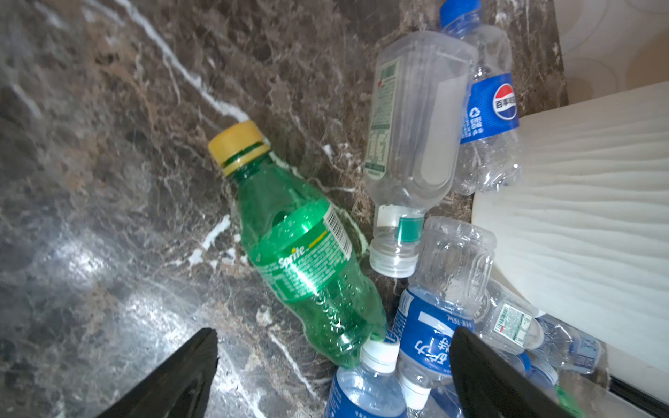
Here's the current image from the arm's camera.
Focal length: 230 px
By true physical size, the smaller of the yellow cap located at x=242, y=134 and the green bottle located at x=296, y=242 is the yellow cap.
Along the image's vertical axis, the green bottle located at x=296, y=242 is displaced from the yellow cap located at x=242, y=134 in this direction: down.
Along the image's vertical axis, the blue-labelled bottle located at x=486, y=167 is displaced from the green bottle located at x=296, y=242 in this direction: up.
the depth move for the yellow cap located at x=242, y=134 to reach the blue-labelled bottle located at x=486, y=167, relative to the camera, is farther
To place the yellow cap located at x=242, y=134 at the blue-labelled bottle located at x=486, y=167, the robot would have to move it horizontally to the right in the image.
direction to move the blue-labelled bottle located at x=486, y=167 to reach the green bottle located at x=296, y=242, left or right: left
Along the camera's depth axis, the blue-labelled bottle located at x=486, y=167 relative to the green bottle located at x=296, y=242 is farther.
